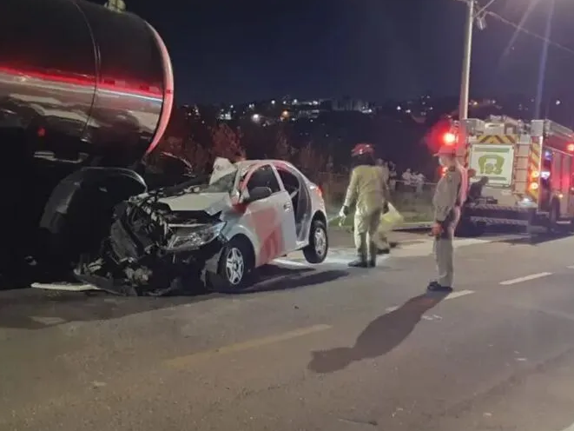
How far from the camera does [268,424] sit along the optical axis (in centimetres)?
499

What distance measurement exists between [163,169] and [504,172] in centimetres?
1070

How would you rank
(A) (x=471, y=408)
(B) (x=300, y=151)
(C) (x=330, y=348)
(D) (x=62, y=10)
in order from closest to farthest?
(A) (x=471, y=408), (C) (x=330, y=348), (D) (x=62, y=10), (B) (x=300, y=151)

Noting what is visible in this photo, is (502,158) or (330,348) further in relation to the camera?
(502,158)

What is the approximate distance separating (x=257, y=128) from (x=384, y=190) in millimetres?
17343

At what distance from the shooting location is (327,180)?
1015 inches

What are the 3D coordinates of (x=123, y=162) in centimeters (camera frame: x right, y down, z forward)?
(-226, -73, 1089)

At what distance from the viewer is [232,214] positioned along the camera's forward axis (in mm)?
9511

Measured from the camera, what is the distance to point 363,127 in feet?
215

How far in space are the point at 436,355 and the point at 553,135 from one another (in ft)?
49.6

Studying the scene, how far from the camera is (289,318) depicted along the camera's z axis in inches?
324

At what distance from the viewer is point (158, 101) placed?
35.2ft

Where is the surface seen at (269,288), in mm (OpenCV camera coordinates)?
(-220, 916, 9998)

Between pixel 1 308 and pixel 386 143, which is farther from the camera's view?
pixel 386 143

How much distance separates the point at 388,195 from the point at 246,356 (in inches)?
239

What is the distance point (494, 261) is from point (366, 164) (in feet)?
11.7

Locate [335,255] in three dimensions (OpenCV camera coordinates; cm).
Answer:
(83, 69, 1352)

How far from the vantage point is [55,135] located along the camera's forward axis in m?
9.51

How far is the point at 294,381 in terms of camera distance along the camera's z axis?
5.97 metres

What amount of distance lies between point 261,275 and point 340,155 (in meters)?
25.0

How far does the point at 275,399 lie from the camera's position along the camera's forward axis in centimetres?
550

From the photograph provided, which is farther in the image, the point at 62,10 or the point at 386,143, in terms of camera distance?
the point at 386,143

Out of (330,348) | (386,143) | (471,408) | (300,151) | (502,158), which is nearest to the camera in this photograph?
(471,408)
